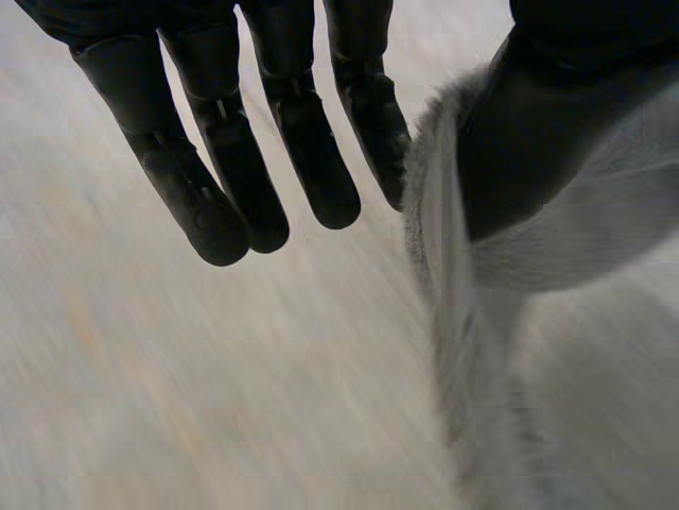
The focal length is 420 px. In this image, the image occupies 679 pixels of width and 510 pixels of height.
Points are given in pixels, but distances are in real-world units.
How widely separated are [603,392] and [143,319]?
56.7cm

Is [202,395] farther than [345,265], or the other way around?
[345,265]

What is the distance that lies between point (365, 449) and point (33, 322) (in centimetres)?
40.8

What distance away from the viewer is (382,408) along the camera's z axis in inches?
18.86

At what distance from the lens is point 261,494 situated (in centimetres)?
43.4

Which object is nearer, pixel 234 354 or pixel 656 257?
pixel 234 354

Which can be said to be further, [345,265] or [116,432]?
[345,265]

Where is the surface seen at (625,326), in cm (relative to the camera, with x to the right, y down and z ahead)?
(37.9, 9.1, 54.9)

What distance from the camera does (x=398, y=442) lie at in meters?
0.47

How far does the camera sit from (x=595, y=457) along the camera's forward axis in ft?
1.58

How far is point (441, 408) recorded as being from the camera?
486mm

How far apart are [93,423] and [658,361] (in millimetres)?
685

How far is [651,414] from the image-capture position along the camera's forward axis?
0.51 m

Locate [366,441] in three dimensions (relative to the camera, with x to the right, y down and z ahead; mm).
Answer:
(29, 204, 464)

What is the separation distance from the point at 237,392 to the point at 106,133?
0.41m

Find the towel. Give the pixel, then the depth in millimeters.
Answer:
[593, 351], 532 millimeters

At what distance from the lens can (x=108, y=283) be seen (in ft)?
1.65

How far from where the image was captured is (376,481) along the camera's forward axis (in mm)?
449
